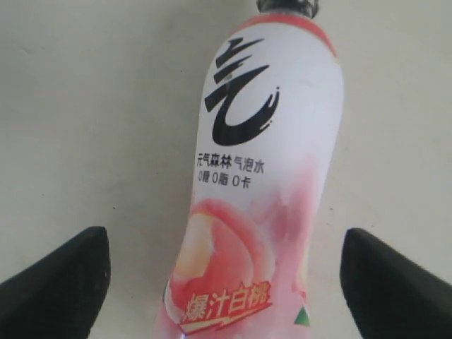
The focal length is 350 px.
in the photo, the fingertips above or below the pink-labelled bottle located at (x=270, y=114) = below
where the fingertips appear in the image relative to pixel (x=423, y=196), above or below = below
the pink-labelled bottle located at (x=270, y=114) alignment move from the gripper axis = 2 cm to the right, 4 cm up
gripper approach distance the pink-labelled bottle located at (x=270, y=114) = 3 cm
